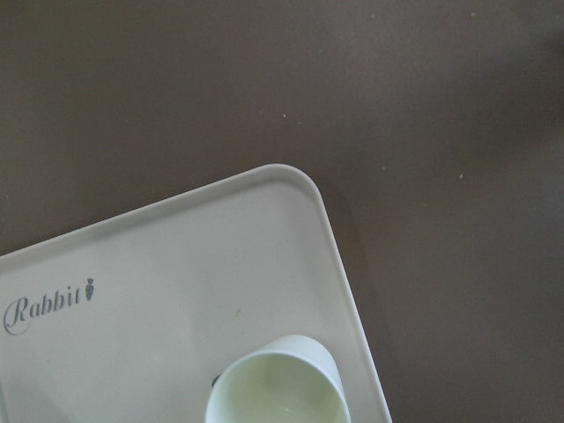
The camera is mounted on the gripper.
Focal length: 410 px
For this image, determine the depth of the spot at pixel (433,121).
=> 11.3 inches
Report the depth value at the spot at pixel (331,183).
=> 11.6 inches
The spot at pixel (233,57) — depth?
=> 12.4 inches
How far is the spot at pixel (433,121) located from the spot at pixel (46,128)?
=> 12.0 inches
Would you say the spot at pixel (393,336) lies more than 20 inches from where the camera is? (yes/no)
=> No
